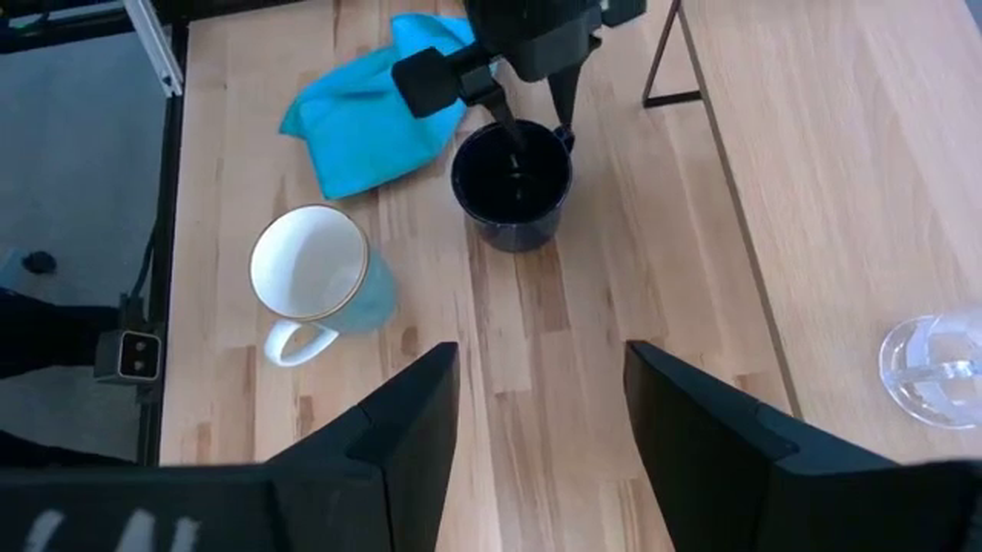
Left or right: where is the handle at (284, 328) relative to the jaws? left
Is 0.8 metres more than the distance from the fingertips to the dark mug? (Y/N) Y.
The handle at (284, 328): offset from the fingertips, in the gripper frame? Left 0.182 metres; down 0.121 metres; forward 0.256 metres.
